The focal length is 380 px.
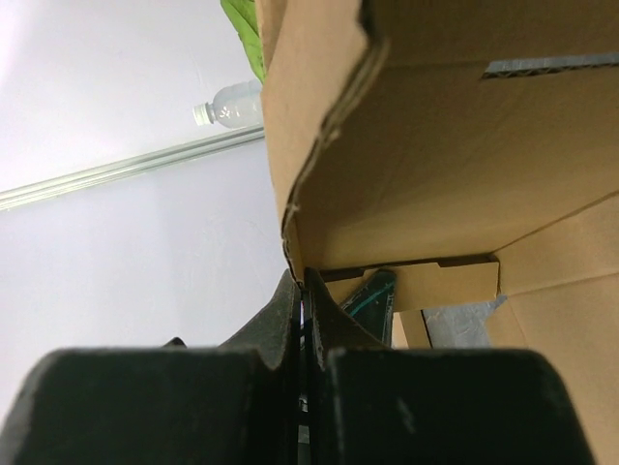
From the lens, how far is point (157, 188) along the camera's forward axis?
89.3 centimetres

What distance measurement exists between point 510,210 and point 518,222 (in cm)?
2.3

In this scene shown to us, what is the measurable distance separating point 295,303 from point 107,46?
676 mm

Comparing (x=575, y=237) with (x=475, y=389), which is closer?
(x=475, y=389)

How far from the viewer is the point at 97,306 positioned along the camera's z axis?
0.812 m

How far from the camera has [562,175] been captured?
0.140 m

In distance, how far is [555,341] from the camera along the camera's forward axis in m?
0.205

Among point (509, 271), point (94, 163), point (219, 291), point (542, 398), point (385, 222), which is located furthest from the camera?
point (94, 163)

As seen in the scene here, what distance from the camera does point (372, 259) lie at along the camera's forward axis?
21.9 cm

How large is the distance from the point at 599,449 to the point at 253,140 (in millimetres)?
851

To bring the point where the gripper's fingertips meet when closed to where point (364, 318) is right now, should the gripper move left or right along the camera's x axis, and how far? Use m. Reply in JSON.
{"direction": "right", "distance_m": 0.037}

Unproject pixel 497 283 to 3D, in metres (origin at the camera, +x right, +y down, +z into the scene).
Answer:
(0.126, 0.033, 0.249)

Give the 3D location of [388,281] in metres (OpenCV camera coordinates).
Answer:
(0.050, 0.030, 0.236)

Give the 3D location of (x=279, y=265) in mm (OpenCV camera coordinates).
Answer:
(-63, 71, 826)

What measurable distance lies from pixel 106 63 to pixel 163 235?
1.207ft

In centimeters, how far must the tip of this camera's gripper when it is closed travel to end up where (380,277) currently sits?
10.0

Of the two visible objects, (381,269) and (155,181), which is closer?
(381,269)

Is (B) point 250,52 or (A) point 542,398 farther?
(B) point 250,52

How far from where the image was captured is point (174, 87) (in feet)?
2.397

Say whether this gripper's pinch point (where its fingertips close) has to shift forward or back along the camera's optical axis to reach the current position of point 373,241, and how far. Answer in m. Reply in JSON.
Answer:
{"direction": "forward", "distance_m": 0.038}

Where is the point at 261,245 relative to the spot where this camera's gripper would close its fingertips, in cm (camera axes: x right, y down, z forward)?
(-10.0, 0.9, 69.3)

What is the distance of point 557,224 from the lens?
18.7cm

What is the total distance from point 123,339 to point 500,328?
0.761 metres

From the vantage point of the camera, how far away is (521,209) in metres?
0.170

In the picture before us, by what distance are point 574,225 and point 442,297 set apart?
9.8cm

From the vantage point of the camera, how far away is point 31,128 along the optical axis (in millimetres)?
718

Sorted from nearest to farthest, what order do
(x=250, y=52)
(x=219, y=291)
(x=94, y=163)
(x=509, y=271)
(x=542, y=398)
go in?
(x=542, y=398) < (x=509, y=271) < (x=250, y=52) < (x=219, y=291) < (x=94, y=163)
